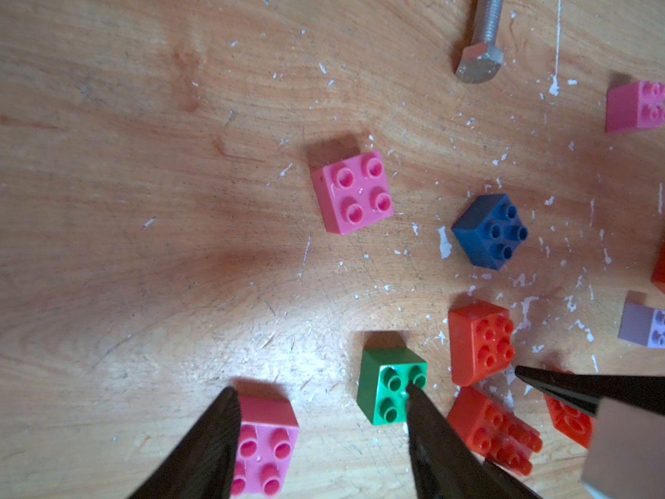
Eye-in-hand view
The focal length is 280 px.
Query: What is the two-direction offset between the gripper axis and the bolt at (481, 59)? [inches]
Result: 3.6 inches to the right / 4.0 inches up
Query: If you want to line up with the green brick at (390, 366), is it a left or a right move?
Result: right
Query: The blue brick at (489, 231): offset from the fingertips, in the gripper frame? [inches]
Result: 3.9 inches to the right / 0.8 inches up / 3.3 inches forward
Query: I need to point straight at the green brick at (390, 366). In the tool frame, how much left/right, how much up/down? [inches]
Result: 1.5 inches to the right / 1.4 inches down
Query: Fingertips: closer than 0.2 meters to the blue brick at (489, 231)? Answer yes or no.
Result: yes
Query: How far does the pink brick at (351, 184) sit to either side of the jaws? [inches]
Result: 0.6 inches to the right
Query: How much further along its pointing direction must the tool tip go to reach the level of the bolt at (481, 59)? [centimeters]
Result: 11.9 centimeters
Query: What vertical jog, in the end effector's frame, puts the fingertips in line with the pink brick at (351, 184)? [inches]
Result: 2.0 inches up
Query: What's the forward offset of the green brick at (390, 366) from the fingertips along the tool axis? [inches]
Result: 1.7 inches
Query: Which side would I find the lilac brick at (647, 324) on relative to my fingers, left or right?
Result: right
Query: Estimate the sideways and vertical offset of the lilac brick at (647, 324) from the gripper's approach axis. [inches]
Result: 11.2 inches to the right / 3.2 inches down
